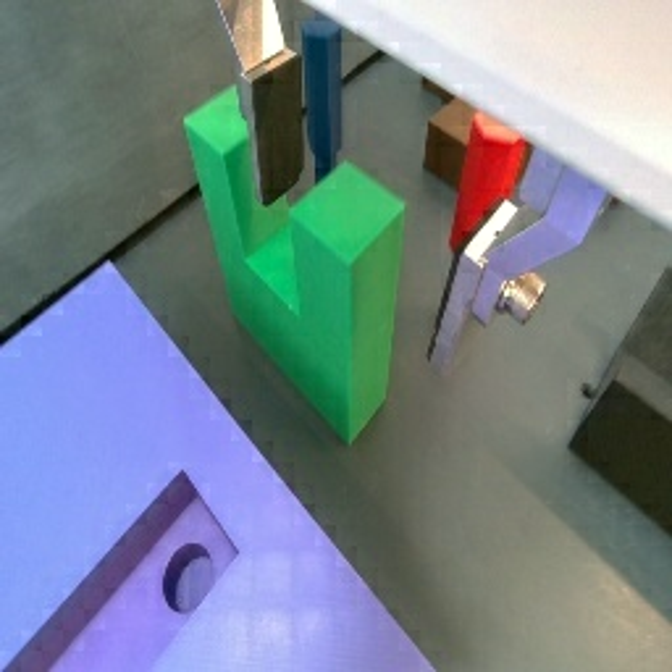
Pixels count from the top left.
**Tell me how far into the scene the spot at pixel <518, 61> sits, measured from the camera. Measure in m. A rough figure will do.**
Looking through the camera, the spot at pixel <518, 61> is about 0.06 m away.

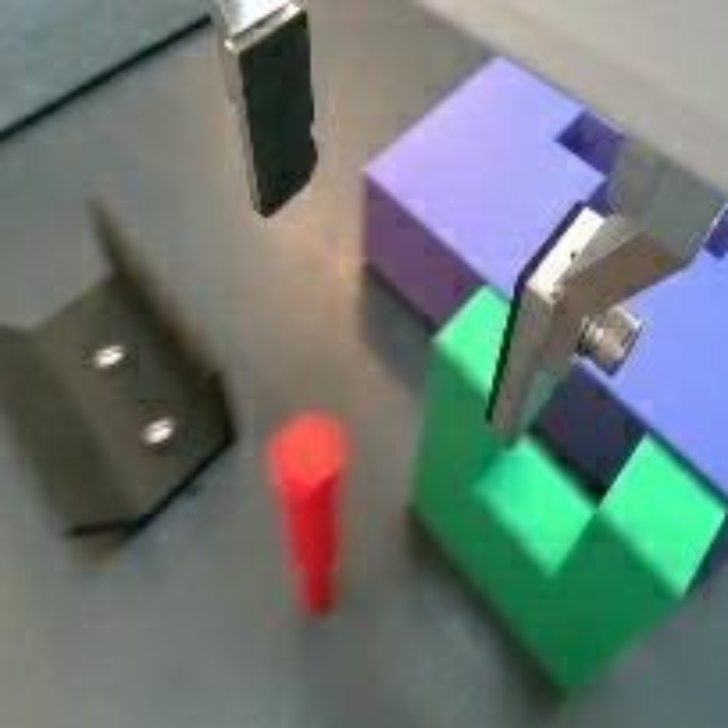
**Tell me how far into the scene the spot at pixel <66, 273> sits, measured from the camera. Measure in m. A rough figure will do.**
Looking through the camera, the spot at pixel <66, 273> is about 0.35 m away.

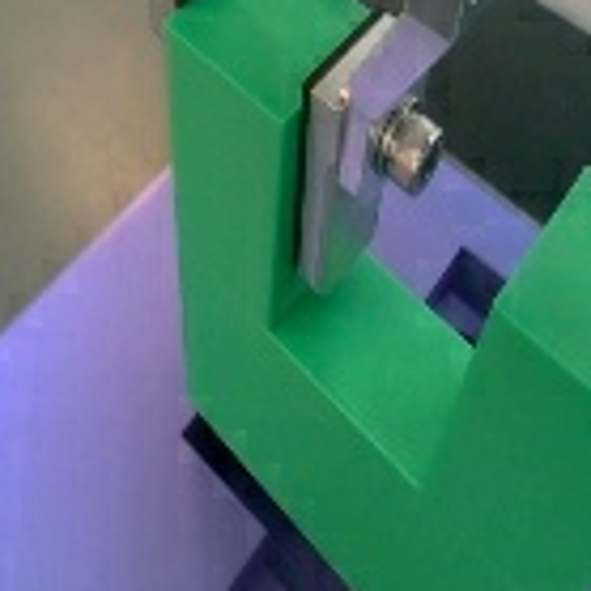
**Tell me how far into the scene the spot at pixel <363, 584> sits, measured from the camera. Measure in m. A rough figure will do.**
Looking through the camera, the spot at pixel <363, 584> is about 0.17 m away.

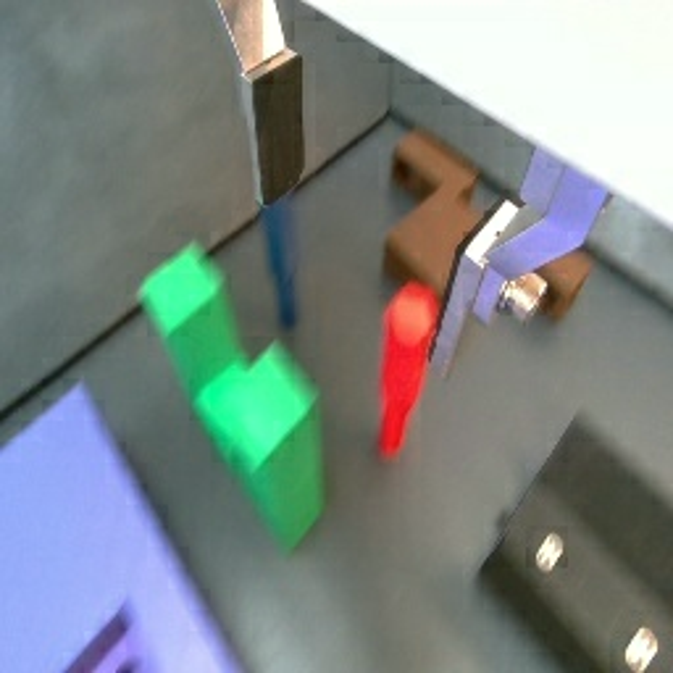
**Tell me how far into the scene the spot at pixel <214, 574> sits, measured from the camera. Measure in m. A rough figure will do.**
Looking through the camera, the spot at pixel <214, 574> is about 0.24 m away.

